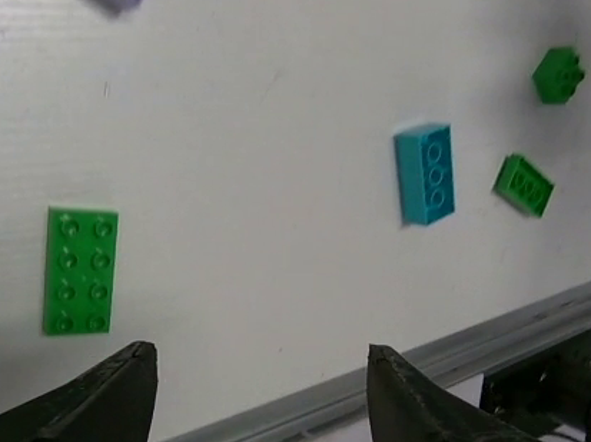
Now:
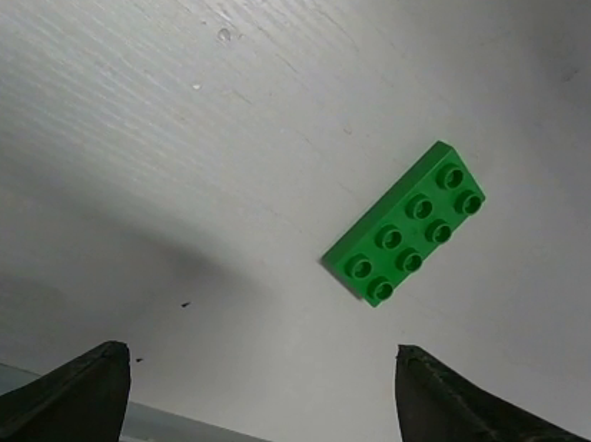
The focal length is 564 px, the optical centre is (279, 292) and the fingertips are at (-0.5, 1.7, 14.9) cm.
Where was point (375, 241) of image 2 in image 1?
[57, 299]
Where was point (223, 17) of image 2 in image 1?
out of view
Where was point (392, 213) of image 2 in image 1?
[53, 276]
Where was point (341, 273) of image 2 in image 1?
[58, 334]
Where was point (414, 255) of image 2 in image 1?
[97, 286]
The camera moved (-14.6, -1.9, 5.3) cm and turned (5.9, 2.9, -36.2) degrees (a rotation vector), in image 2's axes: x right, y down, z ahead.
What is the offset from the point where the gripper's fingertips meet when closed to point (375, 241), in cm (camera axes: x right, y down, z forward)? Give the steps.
Match in image 1: (57, 299)
Lens distortion: small
Corrected for the turn = (57, 299) rotated by (-5.9, -2.9, 36.2) degrees = (48, 211)
Shift in x = 48 - 375 = -327 px
Pixels from centre = 48 - 279 = -231 px
Depth = (focal length · move right - pixels from centre · move ahead) / shift = (564 · (-14.6) - (-231) · 5.3) / (-327) = (-8234.4 - (-1224.3)) / (-327) = -7010.1 / (-327) = 21.4 cm
Right of the camera = (x - centre x) · depth / focal length = (375 - 279) · 21.4 / 564 = 3.6 cm
Down from the camera = (y - centre y) · depth / focal length = (241 - 292) · 21.4 / 564 = -1.9 cm
Offset = (right, down, depth) - fingertips = (3.6, -1.9, 21.4) - (-0.5, 1.7, 14.9) = (4.1, -3.6, 6.5) cm
Would closing now pinch that exact spot? no
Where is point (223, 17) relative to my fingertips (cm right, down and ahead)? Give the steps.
Match in image 1: out of view, so can't triangulate
Depth by eye ≈ 16.5 cm
Right of the camera = (x - centre x) · depth / focal length = (223 - 279) · 16.5 / 564 = -1.6 cm
Down from the camera = (y - centre y) · depth / focal length = (17 - 292) · 16.5 / 564 = -8.0 cm
Offset = (right, down, depth) - fingertips = (-1.6, -8.0, 16.5) - (-0.5, 1.7, 14.9) = (-1.1, -9.7, 1.6) cm
Would closing now pinch that exact spot? no
